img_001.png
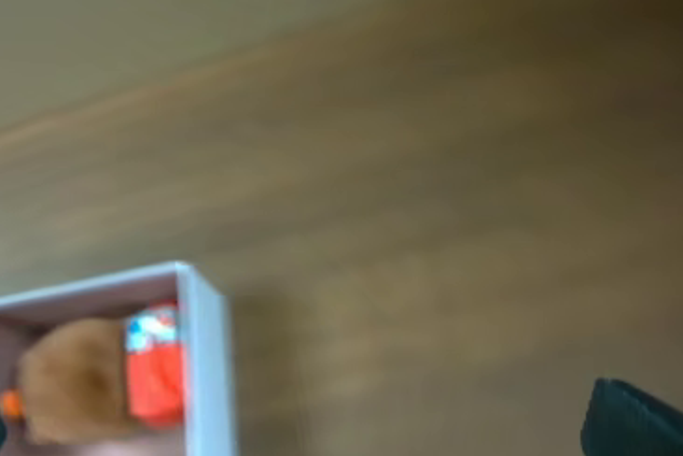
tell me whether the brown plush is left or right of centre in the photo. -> left
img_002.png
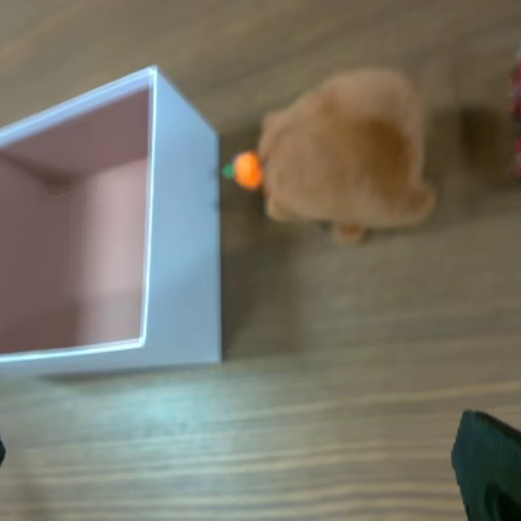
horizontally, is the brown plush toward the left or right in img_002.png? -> right
